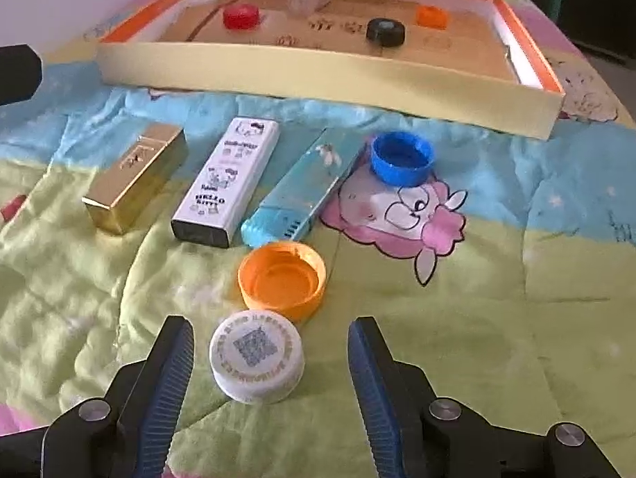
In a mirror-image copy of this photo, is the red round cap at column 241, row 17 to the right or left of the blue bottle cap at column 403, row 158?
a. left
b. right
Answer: b.
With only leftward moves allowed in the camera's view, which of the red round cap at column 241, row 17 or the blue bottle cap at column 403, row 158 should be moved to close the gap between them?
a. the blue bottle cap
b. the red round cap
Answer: a.
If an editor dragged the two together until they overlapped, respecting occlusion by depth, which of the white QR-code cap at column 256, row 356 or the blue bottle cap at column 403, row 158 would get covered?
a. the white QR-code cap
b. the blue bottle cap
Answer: b.
